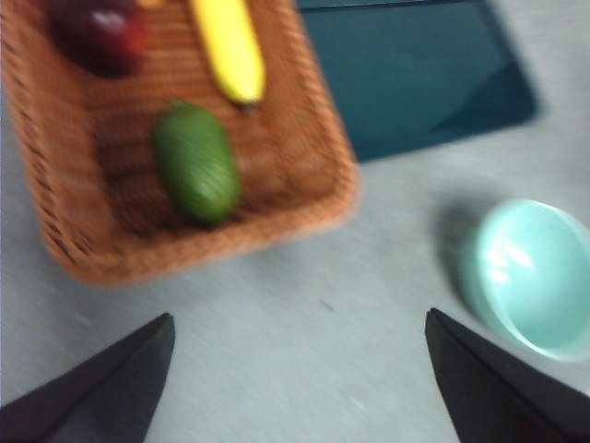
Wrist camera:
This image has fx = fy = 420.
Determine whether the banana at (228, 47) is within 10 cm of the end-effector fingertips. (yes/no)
No.
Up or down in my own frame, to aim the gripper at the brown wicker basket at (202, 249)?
Down.
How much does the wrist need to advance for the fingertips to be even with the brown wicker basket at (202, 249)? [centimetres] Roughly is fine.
Around 12 cm.
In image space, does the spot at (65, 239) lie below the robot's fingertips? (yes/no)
No.
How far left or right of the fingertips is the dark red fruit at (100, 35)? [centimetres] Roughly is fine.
Left by 13 cm.
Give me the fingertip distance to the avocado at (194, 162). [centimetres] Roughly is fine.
Around 17 cm.
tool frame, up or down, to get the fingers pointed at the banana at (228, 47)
Up.
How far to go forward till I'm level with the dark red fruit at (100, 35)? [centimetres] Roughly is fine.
Around 19 cm.
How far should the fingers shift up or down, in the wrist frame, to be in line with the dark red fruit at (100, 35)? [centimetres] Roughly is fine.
Up by 9 cm.
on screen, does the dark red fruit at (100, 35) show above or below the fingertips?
Above.
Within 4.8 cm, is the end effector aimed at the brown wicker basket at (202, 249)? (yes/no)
No.
